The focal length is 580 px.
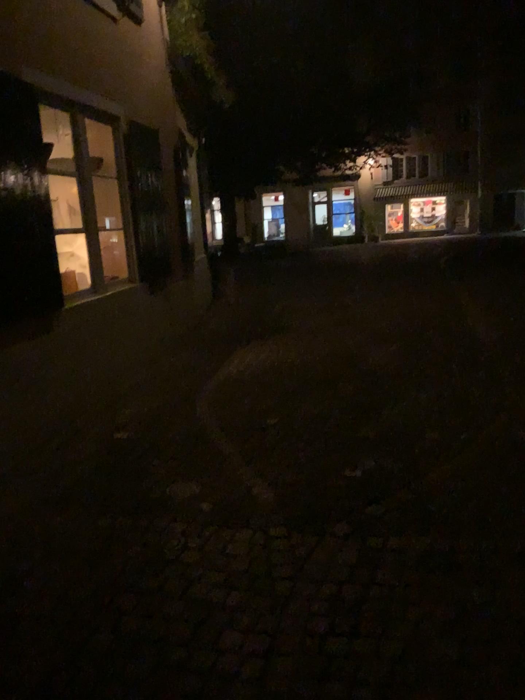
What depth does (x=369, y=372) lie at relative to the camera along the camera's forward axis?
4.96 meters

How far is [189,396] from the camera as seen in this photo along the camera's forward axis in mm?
4637

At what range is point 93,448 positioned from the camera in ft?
12.2

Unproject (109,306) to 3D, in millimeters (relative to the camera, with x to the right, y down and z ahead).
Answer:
(-1260, -299, 4844)

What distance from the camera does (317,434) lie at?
378 cm

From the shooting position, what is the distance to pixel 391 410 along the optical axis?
409 cm

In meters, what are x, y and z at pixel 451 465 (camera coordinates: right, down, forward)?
(1.04, 0.67, 3.19)

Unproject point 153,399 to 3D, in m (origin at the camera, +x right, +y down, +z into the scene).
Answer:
(-0.85, 0.45, 4.57)

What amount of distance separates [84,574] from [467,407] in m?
2.73

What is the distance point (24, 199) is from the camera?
3578mm

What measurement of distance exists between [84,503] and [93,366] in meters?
1.69

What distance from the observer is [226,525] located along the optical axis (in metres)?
2.78

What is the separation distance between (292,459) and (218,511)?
27.2 inches

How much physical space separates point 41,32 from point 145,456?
287 cm

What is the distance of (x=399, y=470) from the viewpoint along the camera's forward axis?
3201mm

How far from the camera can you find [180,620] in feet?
7.10
